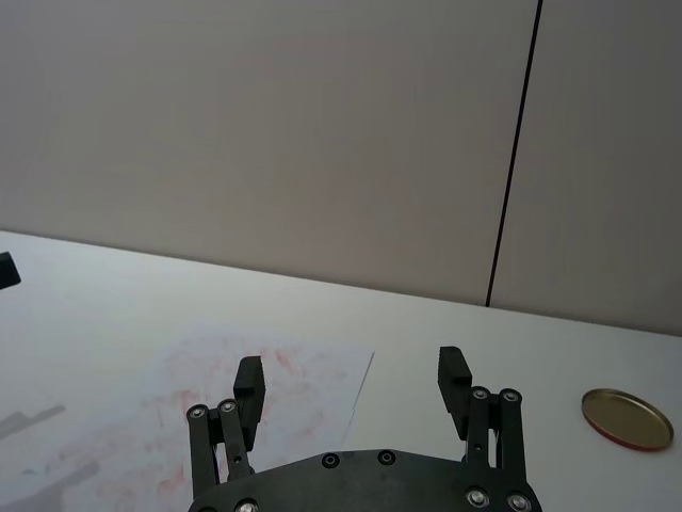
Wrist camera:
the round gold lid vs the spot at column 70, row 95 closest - the round gold lid
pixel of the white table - column 128, row 289
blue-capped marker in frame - no
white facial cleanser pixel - white facial cleanser not found
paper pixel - column 303, row 384
